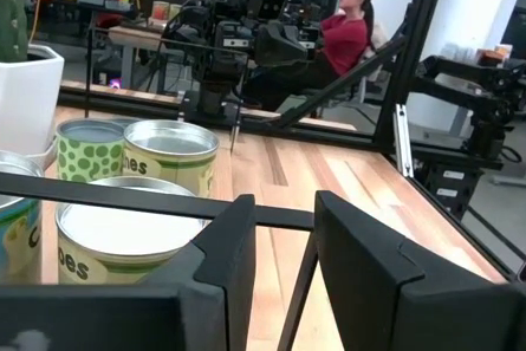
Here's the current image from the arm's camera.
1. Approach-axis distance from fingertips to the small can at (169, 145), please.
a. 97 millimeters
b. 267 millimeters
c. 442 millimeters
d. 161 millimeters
d
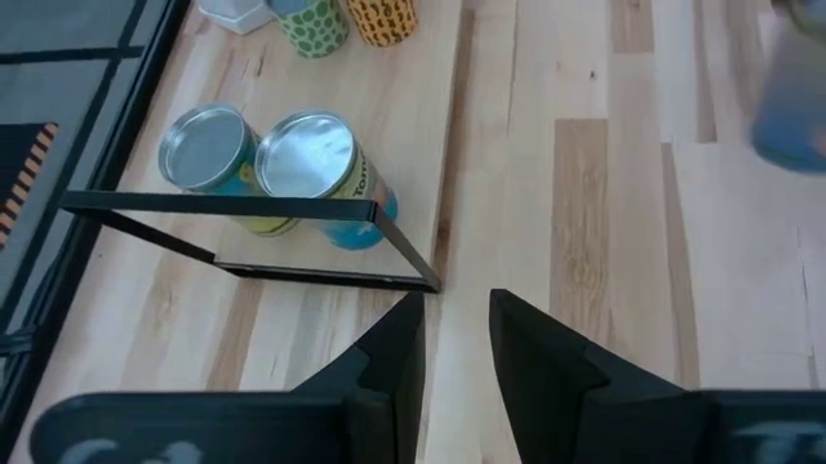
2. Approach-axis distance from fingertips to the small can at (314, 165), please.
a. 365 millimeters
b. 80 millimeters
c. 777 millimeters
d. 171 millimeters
d
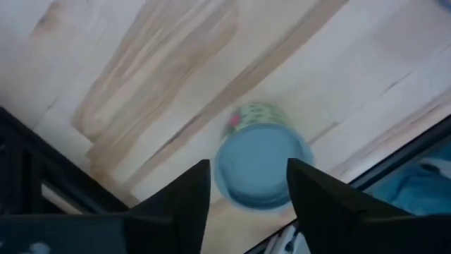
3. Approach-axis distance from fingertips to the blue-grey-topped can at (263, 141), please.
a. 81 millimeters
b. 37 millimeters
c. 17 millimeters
b
